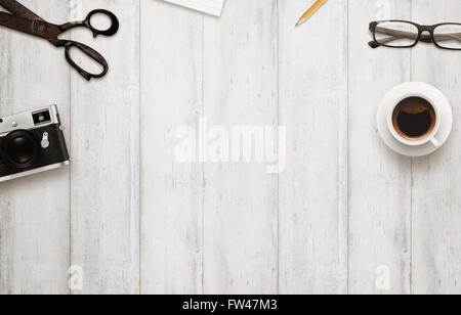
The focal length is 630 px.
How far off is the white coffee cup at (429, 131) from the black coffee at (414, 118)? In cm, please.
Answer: about 2.6 centimeters
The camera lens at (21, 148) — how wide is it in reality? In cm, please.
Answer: about 5.0 centimeters
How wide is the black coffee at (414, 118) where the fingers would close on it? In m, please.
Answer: about 0.054 meters
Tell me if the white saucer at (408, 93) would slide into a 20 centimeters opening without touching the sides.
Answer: yes
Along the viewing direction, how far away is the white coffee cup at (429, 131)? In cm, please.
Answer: about 81.2 centimeters
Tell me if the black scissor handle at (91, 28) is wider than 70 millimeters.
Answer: no
